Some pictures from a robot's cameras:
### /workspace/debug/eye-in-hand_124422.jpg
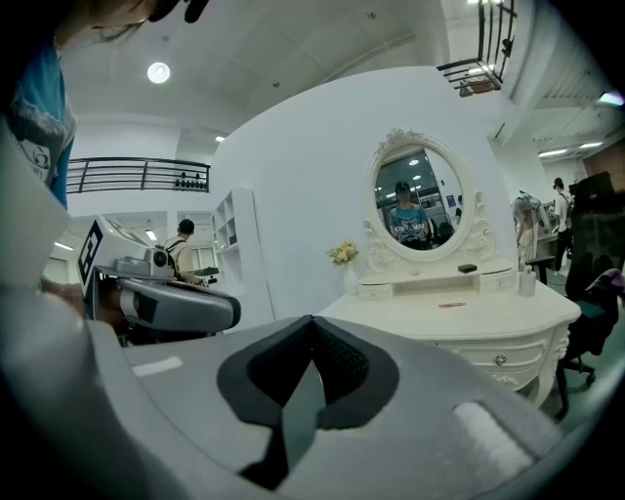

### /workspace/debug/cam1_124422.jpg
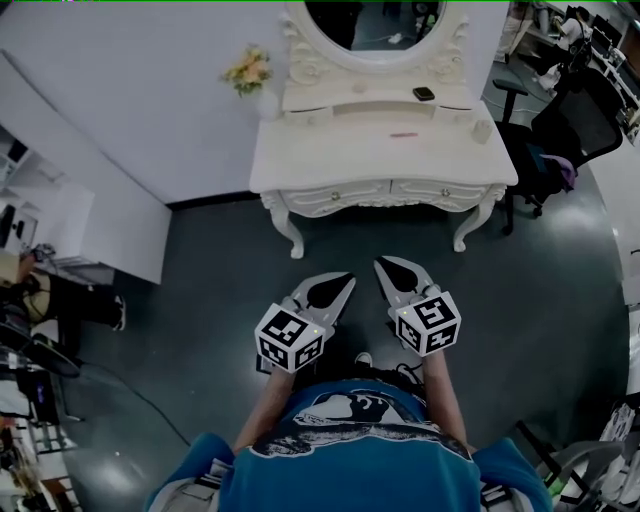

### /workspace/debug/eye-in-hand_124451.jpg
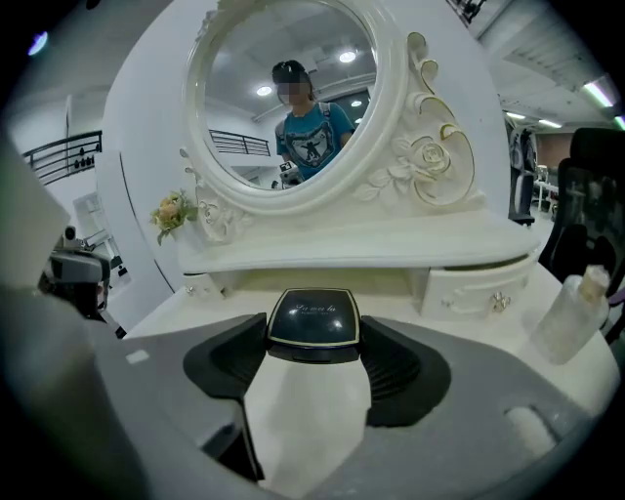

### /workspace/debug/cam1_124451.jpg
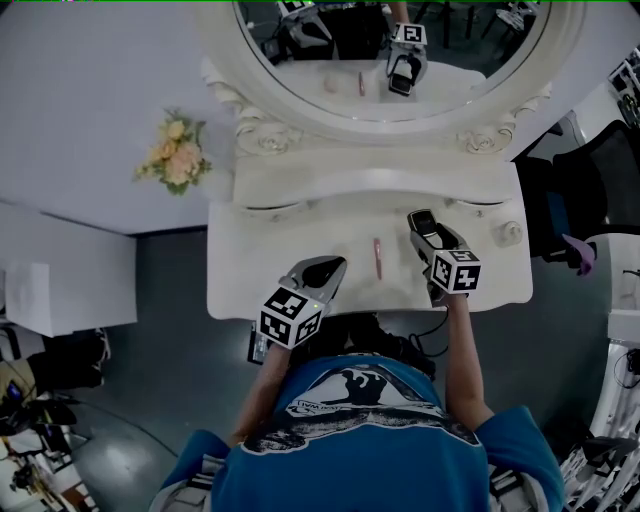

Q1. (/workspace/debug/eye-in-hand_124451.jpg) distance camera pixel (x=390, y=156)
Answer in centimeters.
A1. 19.3

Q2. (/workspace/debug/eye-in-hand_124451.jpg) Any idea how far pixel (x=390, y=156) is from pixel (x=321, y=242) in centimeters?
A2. 17.6

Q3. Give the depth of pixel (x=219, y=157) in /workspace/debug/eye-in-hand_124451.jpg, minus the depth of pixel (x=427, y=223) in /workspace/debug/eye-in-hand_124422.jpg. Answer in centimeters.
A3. -31.7

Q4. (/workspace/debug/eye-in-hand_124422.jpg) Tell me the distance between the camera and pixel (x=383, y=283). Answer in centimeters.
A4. 64.9

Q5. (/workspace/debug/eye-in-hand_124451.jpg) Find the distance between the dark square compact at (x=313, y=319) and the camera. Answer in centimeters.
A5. 9.3

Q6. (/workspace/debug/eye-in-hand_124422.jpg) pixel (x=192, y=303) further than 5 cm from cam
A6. Yes.

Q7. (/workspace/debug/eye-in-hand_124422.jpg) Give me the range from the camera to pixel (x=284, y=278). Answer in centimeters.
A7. 139.3

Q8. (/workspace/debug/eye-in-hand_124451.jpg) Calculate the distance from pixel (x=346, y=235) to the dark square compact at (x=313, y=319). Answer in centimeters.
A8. 16.5

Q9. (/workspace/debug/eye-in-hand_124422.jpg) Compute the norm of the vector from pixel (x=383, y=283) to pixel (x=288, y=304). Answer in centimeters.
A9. 102.5

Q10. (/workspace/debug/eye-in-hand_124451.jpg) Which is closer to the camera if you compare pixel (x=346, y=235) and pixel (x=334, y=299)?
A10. pixel (x=334, y=299)

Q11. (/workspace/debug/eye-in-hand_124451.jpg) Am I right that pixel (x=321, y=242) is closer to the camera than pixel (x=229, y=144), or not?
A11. Yes.

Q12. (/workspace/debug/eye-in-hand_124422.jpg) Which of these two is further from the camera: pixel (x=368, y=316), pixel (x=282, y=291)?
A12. pixel (x=282, y=291)

